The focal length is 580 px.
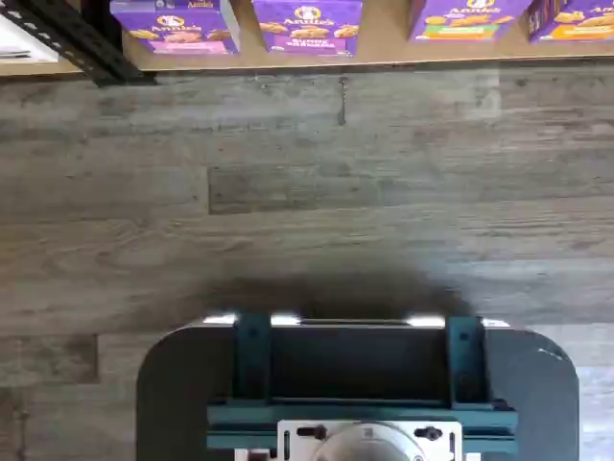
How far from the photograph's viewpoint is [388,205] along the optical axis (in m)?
0.987

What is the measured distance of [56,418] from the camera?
1.003m

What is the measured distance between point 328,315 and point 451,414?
42.6 cm

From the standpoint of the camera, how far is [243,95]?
99.6cm

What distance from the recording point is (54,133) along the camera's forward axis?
3.294 ft

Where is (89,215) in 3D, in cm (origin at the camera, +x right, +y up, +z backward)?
(-38.9, 4.3, -100.1)

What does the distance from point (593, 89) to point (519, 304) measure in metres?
0.383

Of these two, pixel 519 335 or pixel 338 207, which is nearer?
pixel 519 335

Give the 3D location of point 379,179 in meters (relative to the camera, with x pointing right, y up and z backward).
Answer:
(0.110, 0.106, -0.988)

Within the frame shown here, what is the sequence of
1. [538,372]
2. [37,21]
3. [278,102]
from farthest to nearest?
[278,102] → [37,21] → [538,372]

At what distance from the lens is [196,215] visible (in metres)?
0.996

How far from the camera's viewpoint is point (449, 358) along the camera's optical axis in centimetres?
61.8

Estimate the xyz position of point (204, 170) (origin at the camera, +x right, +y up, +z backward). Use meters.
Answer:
(-0.190, 0.121, -0.996)

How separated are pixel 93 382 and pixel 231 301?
0.276 meters

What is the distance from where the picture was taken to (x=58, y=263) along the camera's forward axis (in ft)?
3.288

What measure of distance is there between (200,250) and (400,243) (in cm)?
34.3

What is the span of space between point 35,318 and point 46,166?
26.1 cm

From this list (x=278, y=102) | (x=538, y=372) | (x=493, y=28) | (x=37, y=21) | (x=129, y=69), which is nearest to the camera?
(x=538, y=372)

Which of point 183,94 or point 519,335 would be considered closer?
point 519,335

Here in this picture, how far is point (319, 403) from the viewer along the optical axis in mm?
598

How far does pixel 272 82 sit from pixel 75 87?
0.341 metres

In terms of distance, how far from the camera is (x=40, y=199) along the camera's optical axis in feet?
3.292
